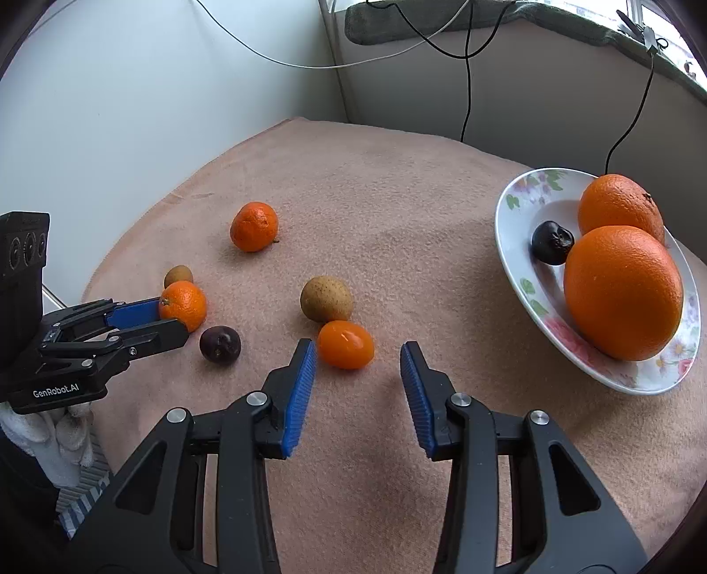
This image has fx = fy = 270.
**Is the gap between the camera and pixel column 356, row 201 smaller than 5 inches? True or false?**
false

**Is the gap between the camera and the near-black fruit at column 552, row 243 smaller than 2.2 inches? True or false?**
false

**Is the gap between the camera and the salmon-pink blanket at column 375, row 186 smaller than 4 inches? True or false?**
false

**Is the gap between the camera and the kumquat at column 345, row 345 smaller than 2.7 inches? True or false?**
false

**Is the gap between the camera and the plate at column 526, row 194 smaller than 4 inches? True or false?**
false

